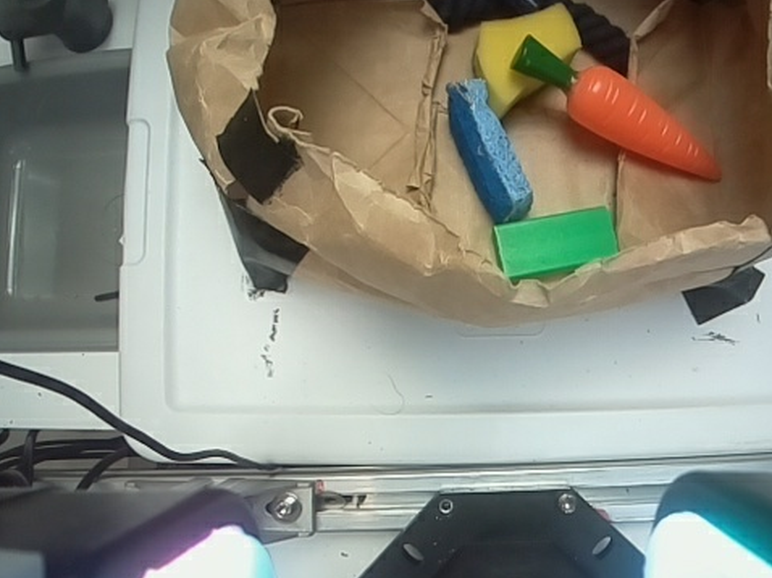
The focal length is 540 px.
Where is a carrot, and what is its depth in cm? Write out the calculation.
Pixel: (640, 123)
Endpoints: (603, 138), (635, 86)
Apparent span = √((635 − 603)² + (138 − 86)²) = 61 px
True span ≈ 2.8 cm
Distance from the camera = focal length × true span / apparent span = 540 × 2.8 / 61 = 24.8 cm
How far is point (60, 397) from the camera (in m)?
0.294
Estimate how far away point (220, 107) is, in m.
0.171
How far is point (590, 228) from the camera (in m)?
0.269
